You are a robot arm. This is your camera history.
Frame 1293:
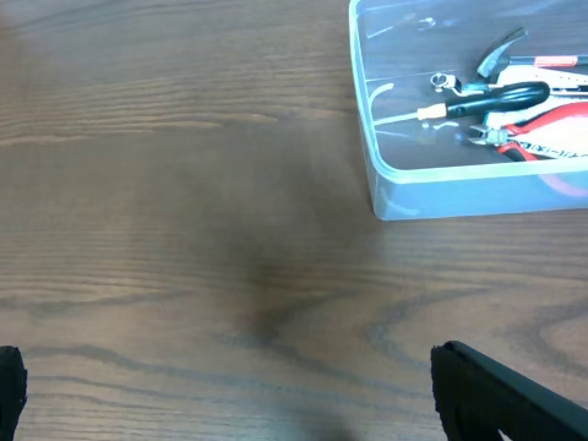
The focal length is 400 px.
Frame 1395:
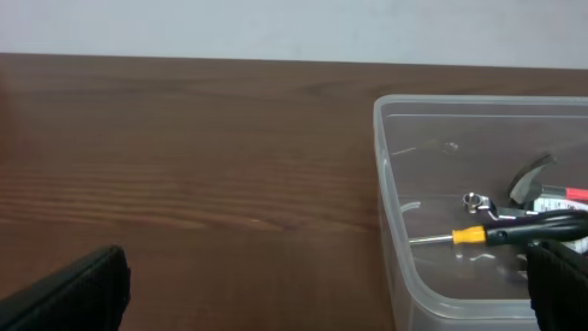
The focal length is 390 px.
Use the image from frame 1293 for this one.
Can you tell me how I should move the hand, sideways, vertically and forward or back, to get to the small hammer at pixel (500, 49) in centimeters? right 22.3, then up 5.5, then forward 30.1
